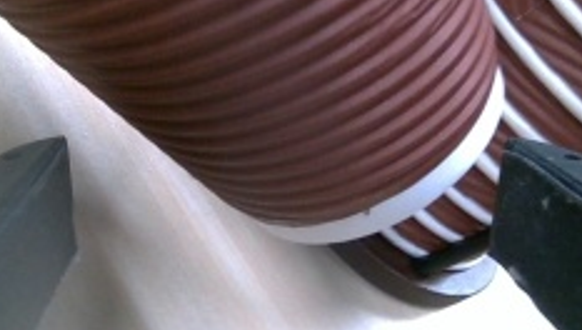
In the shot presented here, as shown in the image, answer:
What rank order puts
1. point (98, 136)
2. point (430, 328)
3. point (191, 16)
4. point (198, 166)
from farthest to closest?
point (430, 328) → point (98, 136) → point (198, 166) → point (191, 16)

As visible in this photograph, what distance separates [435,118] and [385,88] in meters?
0.014

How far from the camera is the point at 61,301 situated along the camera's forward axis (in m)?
0.125

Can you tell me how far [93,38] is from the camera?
0.078m

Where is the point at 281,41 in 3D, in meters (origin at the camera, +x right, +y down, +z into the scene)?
(-0.002, -0.018, 0.078)

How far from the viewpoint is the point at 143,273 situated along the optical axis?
0.143 m

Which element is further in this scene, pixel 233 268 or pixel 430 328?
pixel 430 328

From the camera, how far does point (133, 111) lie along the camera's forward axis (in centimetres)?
9.5

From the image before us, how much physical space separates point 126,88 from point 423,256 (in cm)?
13.3

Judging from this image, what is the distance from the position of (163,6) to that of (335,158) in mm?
40

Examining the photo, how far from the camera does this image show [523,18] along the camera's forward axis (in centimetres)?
15.1

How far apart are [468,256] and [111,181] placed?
0.116m

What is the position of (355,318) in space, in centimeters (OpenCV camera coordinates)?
(2.0, 4.9, 18.0)

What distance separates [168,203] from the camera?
16.1 cm

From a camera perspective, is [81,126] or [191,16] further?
[81,126]

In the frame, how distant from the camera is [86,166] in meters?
0.150

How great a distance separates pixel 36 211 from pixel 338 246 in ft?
0.403

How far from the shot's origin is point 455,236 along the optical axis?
183mm

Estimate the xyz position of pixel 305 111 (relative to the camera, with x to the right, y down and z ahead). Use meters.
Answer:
(0.002, -0.009, 0.087)

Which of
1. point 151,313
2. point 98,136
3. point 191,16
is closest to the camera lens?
point 191,16

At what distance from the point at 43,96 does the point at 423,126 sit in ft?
0.371

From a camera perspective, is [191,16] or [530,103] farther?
[530,103]

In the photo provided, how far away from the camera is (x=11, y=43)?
158mm
